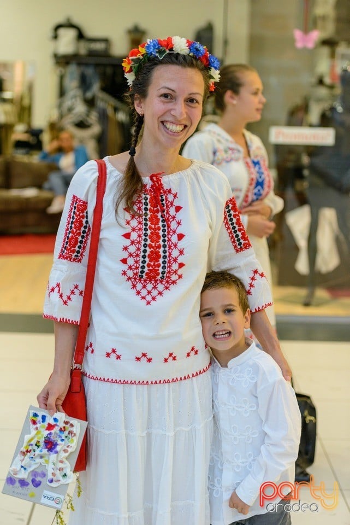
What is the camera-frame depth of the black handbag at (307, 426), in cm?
269.5
